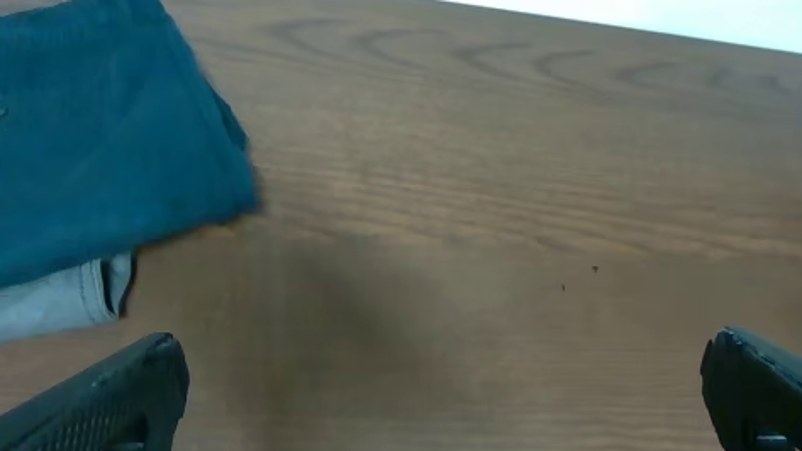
- left/right distance from the fingertips to the navy cloth at (75, 139)
Use a full sentence.
- Seen from the wrist camera, the navy cloth at (75, 139) is offset from the fingertips by 242 millimeters left.
- Would moving the gripper 100 millimeters in its pointing direction leave it still before the navy cloth at (75, 139)? Write 1 for yes and 0 for no.
- 1
